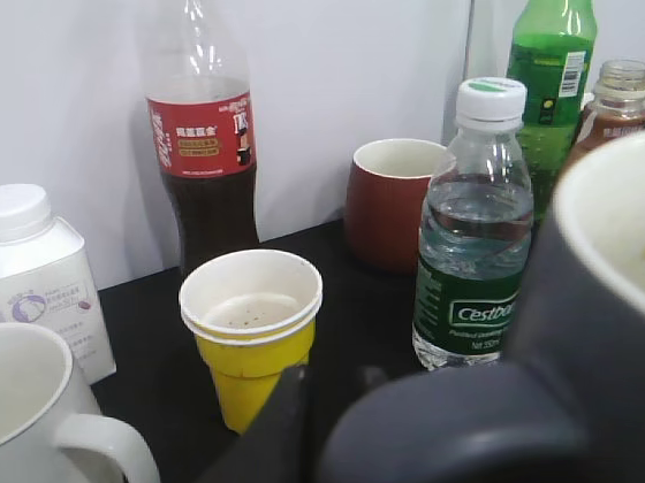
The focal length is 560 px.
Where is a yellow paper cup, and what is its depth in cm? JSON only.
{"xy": [252, 334], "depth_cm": 24.8}
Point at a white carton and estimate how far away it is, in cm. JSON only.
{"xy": [31, 277], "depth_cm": 28.4}
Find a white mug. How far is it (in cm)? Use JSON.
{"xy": [20, 450], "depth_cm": 20.3}
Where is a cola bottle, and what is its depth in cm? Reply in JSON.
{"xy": [202, 151], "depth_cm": 31.3}
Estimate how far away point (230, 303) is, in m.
0.303
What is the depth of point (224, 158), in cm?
31.8
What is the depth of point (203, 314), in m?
0.288
